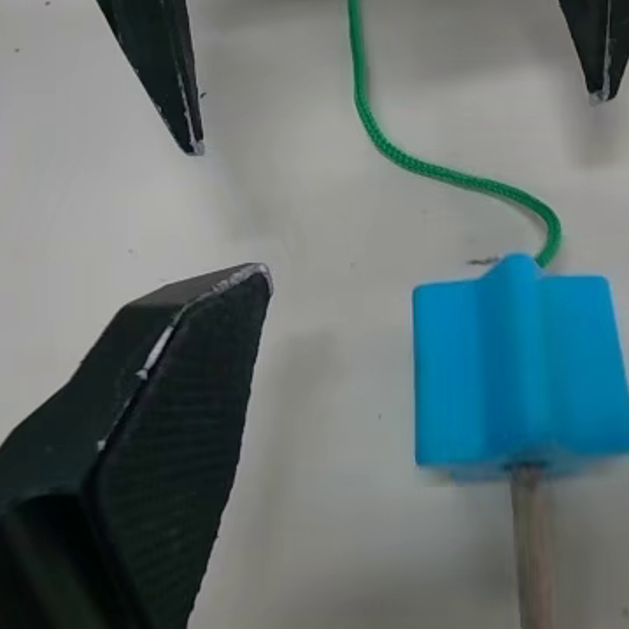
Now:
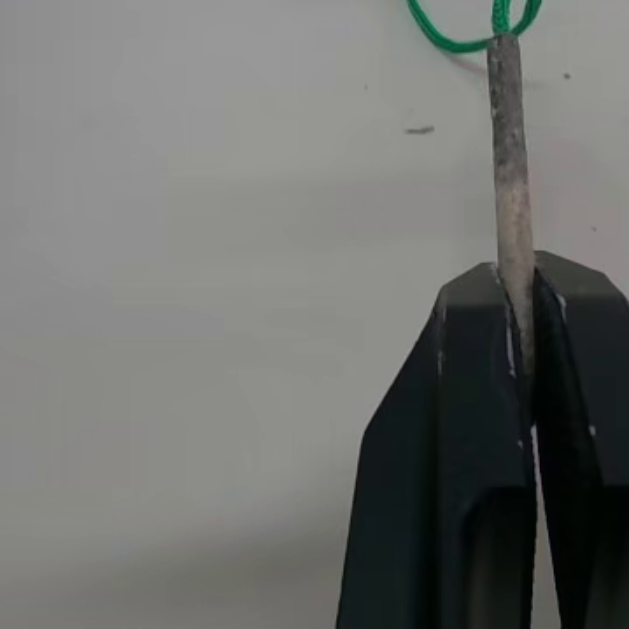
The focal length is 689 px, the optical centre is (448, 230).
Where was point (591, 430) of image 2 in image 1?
on the gripper
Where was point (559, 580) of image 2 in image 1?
on the gripper
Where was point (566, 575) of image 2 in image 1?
on the gripper
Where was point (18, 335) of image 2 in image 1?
hidden
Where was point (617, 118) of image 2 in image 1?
out of view
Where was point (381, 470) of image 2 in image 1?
on the gripper
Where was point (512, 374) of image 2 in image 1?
on the gripper
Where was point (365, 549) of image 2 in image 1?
on the gripper
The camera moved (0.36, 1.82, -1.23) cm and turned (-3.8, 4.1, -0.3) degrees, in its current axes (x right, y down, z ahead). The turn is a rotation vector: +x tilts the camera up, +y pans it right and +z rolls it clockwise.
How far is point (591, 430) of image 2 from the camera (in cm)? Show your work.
Match in image 1: it moves with the camera, so can't triangulate
Depth by eye ≈ 6.4 cm
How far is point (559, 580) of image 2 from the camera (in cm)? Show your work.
Match in image 1: it moves with the camera, so can't triangulate
Depth by eye ≈ 7.3 cm
